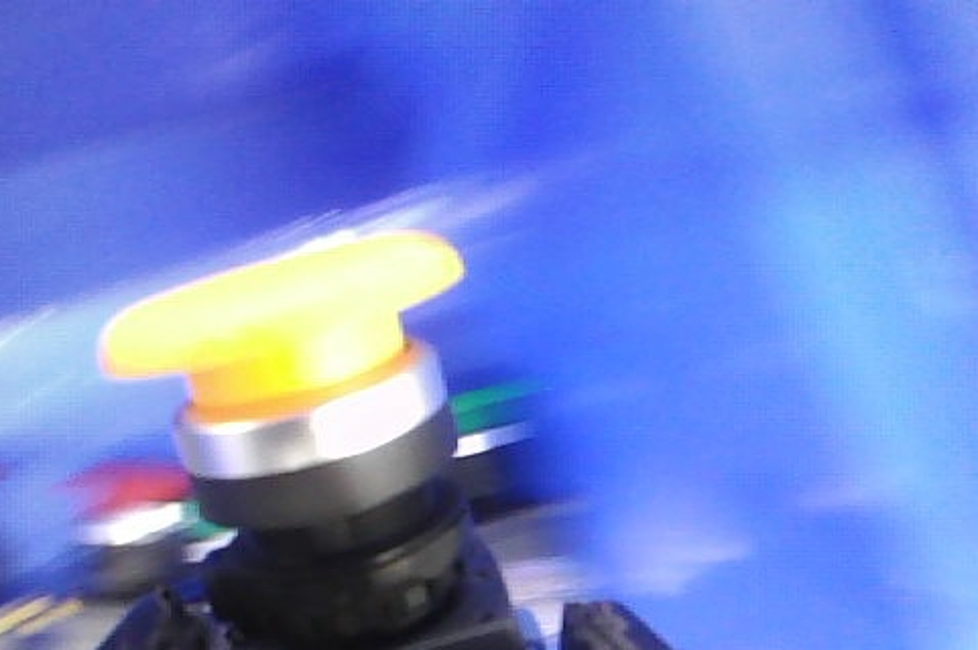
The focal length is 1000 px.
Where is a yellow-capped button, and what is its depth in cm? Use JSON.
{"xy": [269, 336], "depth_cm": 9.5}
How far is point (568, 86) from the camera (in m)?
0.22
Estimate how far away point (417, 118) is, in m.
0.30
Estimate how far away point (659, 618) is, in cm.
26.3
